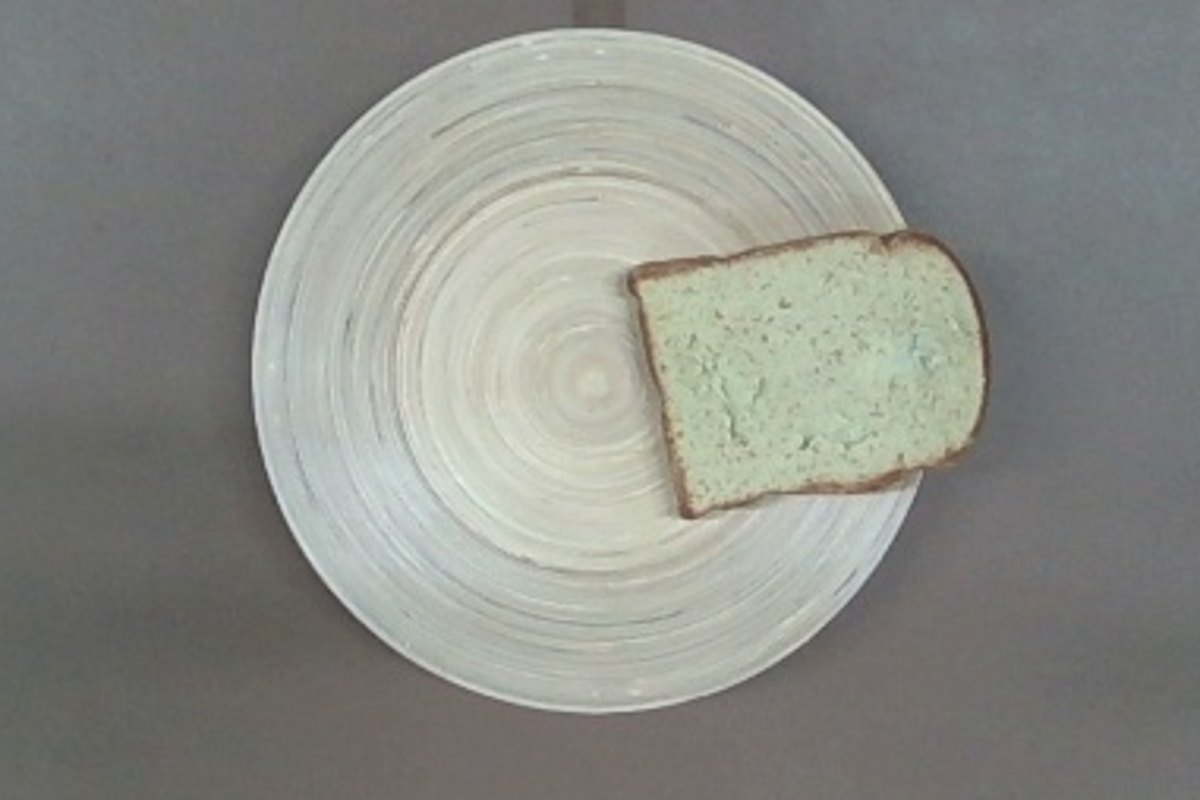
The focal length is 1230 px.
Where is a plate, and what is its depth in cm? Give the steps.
Location: (474, 439)
Opposite edges: (567, 29), (590, 712)
Apparent span = √((590 - 567)² + (712 - 29)²) = 683 px
True span ≈ 30.5 cm
Distance = focal length · true span / apparent span = 1230 · 30.5 / 683 = 54.9 cm
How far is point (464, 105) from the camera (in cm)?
52.7
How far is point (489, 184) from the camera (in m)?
0.541
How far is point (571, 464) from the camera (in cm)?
57.0
